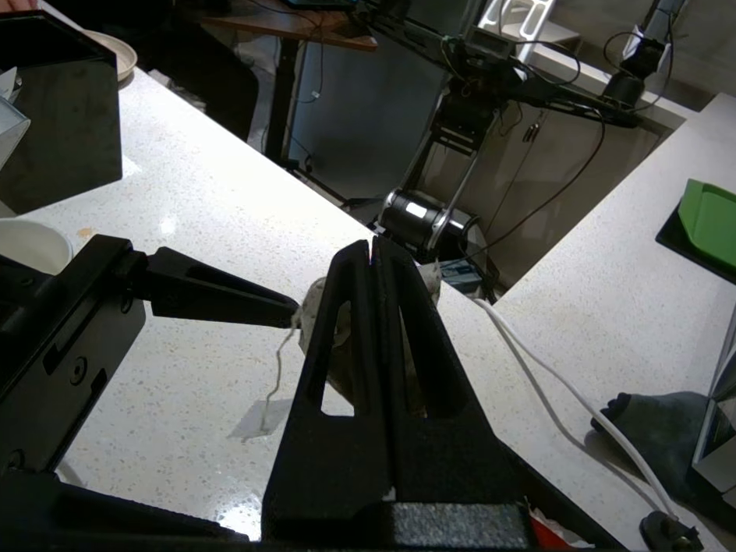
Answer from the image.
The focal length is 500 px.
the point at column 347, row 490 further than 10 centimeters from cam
no
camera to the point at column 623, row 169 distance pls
139.6 centimeters, roughly.
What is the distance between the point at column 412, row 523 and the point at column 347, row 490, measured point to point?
They're about 1.1 centimeters apart.
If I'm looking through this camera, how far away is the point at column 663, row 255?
79.1 centimeters.
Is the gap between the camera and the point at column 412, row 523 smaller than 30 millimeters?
no
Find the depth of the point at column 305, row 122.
About 207.2 centimeters.
